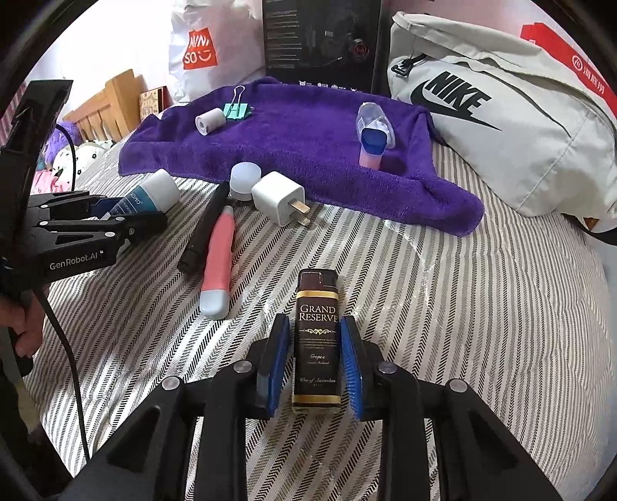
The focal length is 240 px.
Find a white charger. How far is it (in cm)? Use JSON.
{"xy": [279, 198], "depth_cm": 14.6}
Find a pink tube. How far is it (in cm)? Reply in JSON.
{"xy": [217, 262], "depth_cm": 13.4}
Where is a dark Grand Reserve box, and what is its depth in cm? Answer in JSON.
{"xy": [316, 339], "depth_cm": 10.9}
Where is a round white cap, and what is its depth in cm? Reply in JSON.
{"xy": [244, 179], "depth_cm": 15.5}
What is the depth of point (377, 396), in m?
0.065
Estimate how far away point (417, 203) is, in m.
0.143
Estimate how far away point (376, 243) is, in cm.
15.8
